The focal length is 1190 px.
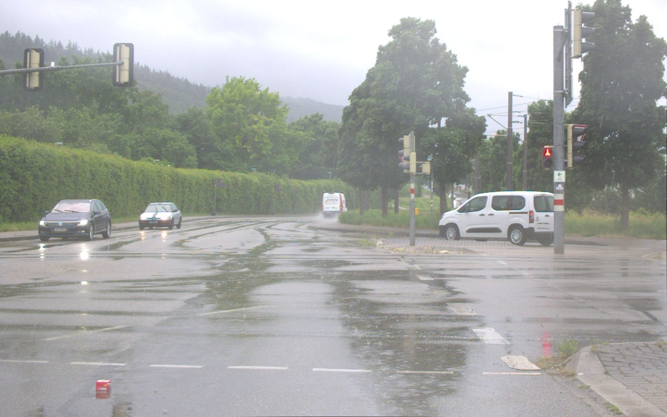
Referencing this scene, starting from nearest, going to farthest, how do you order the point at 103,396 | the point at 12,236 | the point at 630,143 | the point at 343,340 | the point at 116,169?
the point at 103,396, the point at 343,340, the point at 12,236, the point at 630,143, the point at 116,169

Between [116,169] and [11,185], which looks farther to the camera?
[116,169]

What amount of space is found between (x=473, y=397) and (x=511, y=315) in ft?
20.2

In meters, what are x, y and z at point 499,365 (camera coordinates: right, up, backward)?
(1.48, -1.41, -10.54)

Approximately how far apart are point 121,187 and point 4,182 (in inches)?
828

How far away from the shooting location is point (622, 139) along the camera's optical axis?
45.4m

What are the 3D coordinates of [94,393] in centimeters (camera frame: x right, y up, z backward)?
(-179, -142, -898)

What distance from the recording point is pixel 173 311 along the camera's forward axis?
1528 cm

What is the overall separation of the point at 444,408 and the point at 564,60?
24497mm

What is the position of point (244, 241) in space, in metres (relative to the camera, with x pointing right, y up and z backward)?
(-2.76, -1.18, -37.90)

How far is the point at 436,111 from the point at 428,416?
4637 cm

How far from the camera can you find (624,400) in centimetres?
875

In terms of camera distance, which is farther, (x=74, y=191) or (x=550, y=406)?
(x=74, y=191)

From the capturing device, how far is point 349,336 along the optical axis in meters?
12.7

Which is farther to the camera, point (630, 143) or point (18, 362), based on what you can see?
point (630, 143)

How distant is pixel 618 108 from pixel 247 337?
115ft

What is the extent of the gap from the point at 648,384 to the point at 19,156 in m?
46.5

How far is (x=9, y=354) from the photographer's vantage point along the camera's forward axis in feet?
36.6

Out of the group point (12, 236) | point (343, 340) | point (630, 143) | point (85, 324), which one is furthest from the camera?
point (630, 143)

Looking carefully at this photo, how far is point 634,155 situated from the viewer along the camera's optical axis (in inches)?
1781

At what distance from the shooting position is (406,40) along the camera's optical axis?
53.0m

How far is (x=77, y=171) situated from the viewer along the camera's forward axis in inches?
2426

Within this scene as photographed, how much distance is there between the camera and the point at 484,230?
4071 cm
